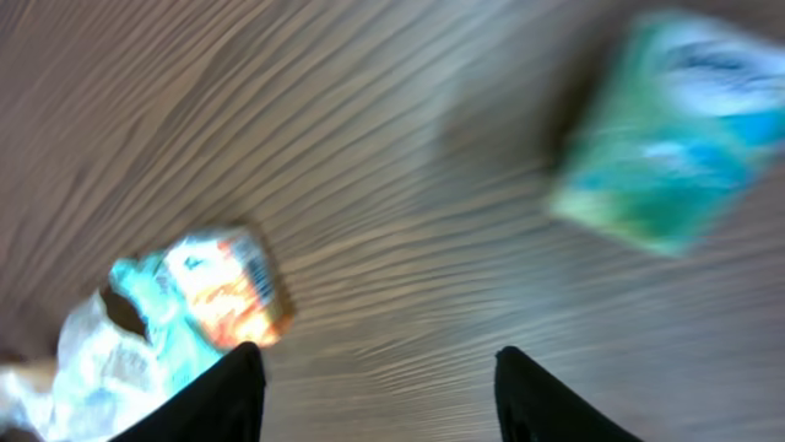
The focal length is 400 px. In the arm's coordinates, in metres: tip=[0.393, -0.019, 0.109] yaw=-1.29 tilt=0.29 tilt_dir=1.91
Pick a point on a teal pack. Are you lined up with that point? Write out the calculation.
Teal pack: pixel (680, 134)
Spot straight below the gripper: (457, 192)
Offset right in the picture ~ 0.074 m
Offset up in the picture ~ 0.043 m
Picture right, in the arm's axes = (cos(yaw), sin(yaw)) = (cos(-1.29), sin(-1.29)) = (0.277, -0.961)
Picture up, in the arm's axes = (-sin(yaw), cos(yaw)) = (0.961, 0.277)
Move = offset right * picture right + offset up * picture up = 0.074 * (0.277, -0.961) + 0.043 * (0.961, 0.277) = (0.062, -0.059) m
Goal = tip + move = (0.393, -0.019) + (0.062, -0.059) = (0.455, -0.078) m
Distance to move = sqrt(0.062**2 + (-0.059)**2) = 0.086 m
Lined up (within 0.02 m)? 0.086 >= 0.02, so no
